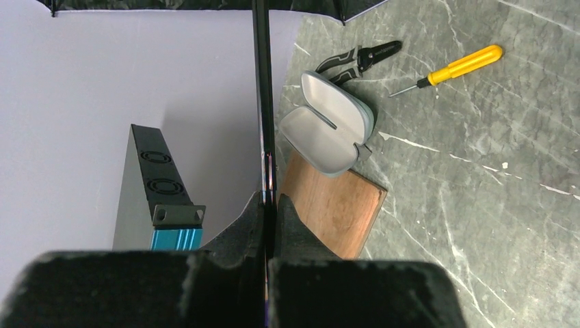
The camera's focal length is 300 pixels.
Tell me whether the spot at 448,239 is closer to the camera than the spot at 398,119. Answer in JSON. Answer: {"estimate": true}
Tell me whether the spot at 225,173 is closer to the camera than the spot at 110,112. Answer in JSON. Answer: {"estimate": false}
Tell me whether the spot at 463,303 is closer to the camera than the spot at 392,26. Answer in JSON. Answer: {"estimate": true}
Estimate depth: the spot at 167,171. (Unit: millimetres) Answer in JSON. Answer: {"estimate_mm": 349}
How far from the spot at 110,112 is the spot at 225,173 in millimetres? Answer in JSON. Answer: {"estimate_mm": 254}
